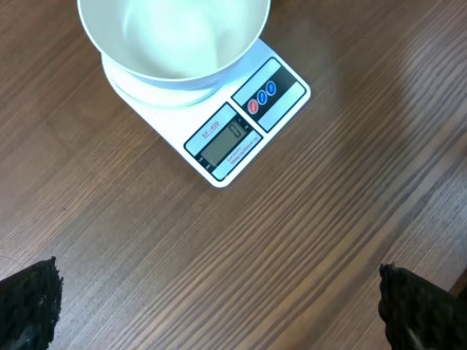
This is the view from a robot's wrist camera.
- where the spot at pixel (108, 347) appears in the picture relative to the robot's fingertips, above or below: below
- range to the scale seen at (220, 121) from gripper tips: 27.6 centimeters
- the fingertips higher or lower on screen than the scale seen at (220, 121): lower
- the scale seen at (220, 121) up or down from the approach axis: down
